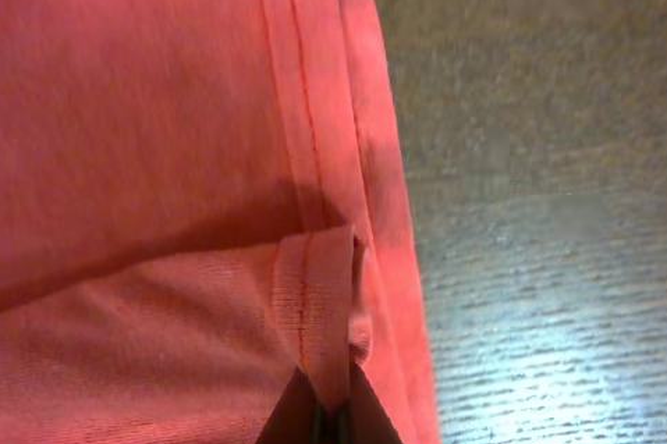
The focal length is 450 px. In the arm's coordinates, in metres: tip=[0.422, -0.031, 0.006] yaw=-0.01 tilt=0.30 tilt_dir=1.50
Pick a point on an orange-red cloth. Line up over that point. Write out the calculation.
Orange-red cloth: pixel (141, 123)
Where the gripper would land: (325, 353)
Offset right in the picture: about -0.045 m
Offset up in the picture: about 0.057 m
Picture right, in the arm's axes = (cos(yaw), sin(yaw)) = (cos(-0.01), sin(-0.01)) = (1.000, -0.010)
Picture up, in the arm's axes = (-sin(yaw), cos(yaw)) = (0.010, 1.000)
Move = offset right * picture right + offset up * picture up = -0.045 * (1.000, -0.010) + 0.057 * (0.010, 1.000) = (-0.044, 0.057) m
New position = tip + move = (0.422, -0.031) + (-0.044, 0.057) = (0.378, 0.026) m
Length of the move = sqrt((-0.044)^2 + 0.057^2) = 0.072 m
Already lined up (within 0.02 m)? 0.072 >= 0.02, so no
